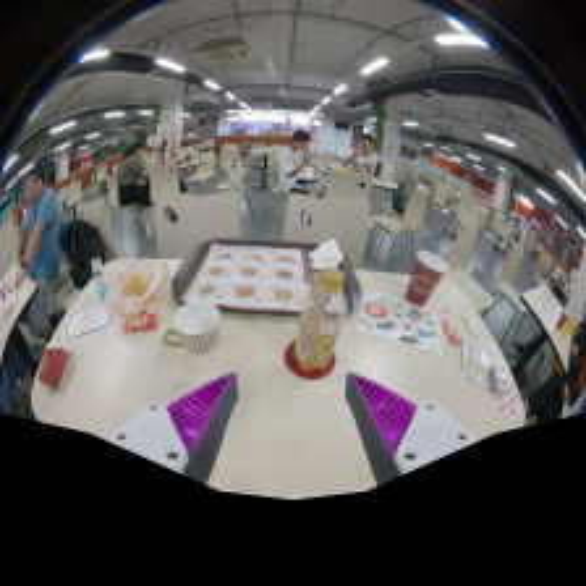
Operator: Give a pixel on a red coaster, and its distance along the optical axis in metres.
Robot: 312,372, 0.36 m
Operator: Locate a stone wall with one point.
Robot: I can't spot any stone wall.
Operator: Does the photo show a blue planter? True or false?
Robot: false
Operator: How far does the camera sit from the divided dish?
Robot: I don't see the divided dish anywhere in the frame.
